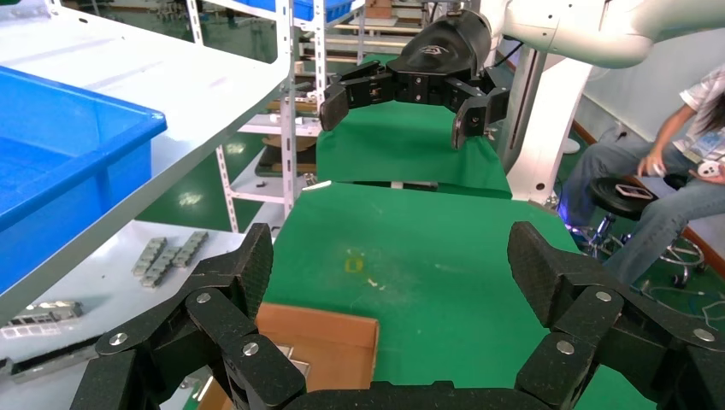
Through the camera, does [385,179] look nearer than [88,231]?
No

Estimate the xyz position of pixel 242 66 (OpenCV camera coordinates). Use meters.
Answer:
(-0.225, -0.268, 0.690)

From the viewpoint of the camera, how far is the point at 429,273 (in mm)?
673

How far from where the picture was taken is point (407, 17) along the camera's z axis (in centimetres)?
340.2

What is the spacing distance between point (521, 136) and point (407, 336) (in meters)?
1.572

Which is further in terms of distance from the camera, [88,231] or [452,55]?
[452,55]

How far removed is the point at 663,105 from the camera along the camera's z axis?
247.7 cm

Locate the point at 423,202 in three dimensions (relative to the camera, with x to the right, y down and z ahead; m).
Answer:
(0.141, -0.016, 0.870)

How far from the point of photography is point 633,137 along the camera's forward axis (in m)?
2.715

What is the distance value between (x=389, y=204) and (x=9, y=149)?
63.6cm

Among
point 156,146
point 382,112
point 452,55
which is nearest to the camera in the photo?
point 452,55

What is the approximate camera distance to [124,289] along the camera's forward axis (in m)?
0.759

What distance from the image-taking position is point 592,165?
195.2cm

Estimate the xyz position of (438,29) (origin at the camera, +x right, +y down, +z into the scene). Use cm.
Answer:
(7.3, -17.5, 35.9)

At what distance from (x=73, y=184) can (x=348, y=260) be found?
0.479 metres

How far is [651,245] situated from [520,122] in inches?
30.50

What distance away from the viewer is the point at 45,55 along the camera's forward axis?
2.084 feet

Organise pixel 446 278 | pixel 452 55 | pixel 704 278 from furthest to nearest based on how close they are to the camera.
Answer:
pixel 704 278 > pixel 446 278 > pixel 452 55

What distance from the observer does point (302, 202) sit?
0.848m

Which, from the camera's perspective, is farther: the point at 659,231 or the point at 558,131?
the point at 558,131

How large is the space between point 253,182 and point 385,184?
0.709 metres

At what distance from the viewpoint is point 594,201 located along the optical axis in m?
1.746

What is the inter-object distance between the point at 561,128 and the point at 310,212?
1.463m
